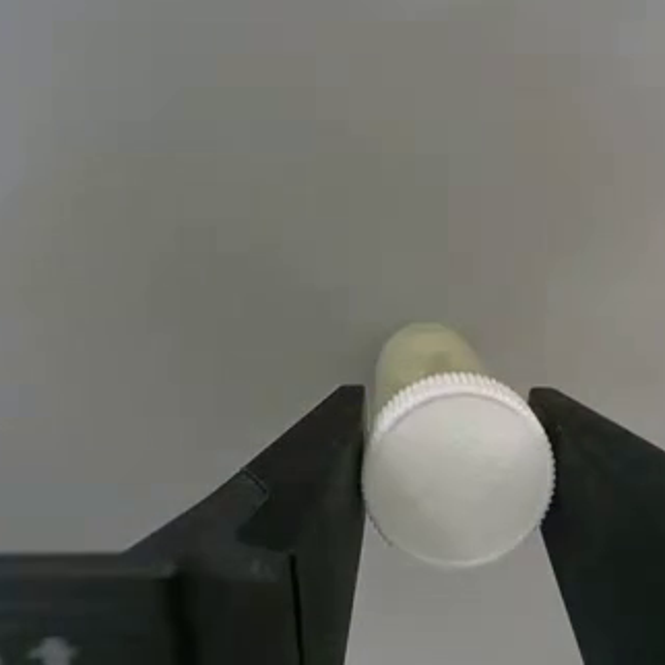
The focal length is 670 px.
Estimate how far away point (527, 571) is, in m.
0.163
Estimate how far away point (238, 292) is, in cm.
15.2
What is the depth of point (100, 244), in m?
0.150
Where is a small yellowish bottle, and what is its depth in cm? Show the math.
Pixel: (442, 445)
Endpoints: (367, 437), (552, 456)
Apparent size = sqrt((552 - 367)**2 + (456 - 437)**2) = 186 px
Physical size ~ 2.4 cm
Distance from the camera = focal length * physical size / apparent size = 670 * 2.4 / 186 = 8.6 cm
